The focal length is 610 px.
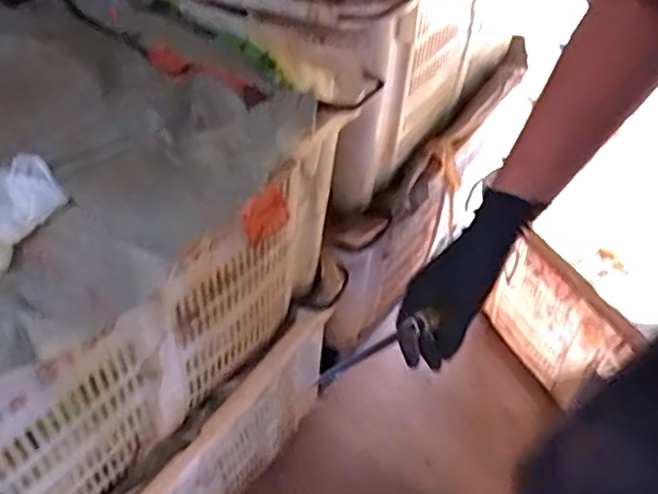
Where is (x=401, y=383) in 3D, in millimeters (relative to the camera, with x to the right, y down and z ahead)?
(158, 307, 1411)

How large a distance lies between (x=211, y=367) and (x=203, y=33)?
0.422 meters

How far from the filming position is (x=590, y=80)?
493 mm

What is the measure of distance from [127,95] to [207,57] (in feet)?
0.493

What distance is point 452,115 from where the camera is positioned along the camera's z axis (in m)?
1.174

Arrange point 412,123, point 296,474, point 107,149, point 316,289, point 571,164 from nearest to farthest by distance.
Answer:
1. point 571,164
2. point 107,149
3. point 316,289
4. point 412,123
5. point 296,474

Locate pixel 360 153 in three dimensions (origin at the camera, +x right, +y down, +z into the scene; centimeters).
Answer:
(4.2, -13.5, 89.2)

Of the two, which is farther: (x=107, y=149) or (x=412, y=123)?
(x=412, y=123)

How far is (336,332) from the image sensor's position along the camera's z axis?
1186 mm

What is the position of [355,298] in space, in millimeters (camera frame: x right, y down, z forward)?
(45, 97, 1163)

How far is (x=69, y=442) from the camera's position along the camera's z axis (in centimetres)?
52.9

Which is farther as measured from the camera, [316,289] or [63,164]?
[316,289]

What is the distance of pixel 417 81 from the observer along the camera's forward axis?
0.926 metres

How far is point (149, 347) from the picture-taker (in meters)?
0.554

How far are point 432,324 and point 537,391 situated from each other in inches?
38.61

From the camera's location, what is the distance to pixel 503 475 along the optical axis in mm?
1308

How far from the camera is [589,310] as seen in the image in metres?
1.156

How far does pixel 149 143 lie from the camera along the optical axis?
1.876ft

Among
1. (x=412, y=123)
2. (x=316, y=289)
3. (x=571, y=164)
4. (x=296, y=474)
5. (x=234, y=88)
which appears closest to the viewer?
(x=571, y=164)

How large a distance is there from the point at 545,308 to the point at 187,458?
2.888 feet

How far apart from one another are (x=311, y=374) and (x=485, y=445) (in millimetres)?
511

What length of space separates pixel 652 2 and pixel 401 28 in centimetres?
36.3
